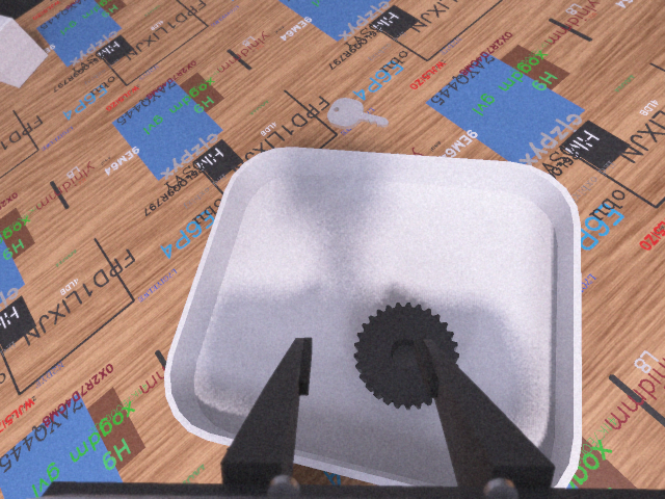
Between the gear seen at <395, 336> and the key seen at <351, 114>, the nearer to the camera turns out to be the gear.
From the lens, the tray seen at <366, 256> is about 24 centimetres away.
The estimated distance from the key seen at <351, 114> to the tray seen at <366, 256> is 10 centimetres.
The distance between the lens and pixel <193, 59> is 34 centimetres.
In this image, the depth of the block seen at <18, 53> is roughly 35 centimetres.
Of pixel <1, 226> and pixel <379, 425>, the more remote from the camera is pixel <1, 226>.
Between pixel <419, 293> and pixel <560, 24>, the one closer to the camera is pixel <419, 293>.
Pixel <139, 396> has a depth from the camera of 24 centimetres.
